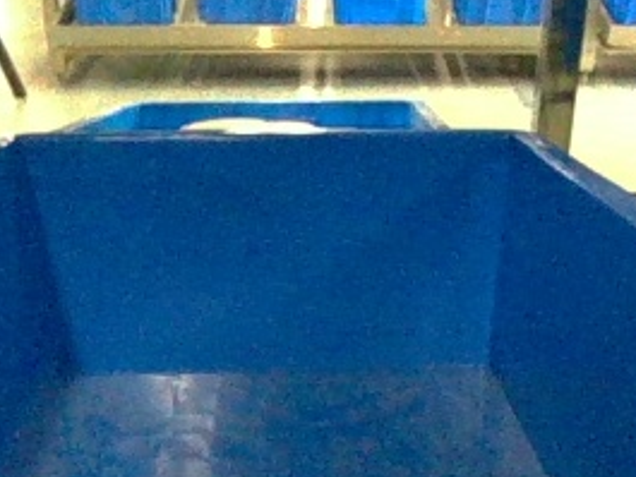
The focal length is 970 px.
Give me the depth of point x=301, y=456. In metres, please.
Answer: 0.565 m.
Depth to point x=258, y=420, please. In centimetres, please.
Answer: 60.7 cm.
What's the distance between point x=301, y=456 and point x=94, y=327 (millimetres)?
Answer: 186 mm.
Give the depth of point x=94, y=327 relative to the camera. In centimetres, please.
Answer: 66.5 cm.
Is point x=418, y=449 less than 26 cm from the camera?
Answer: No.
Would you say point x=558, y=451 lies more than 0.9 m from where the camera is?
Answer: No.
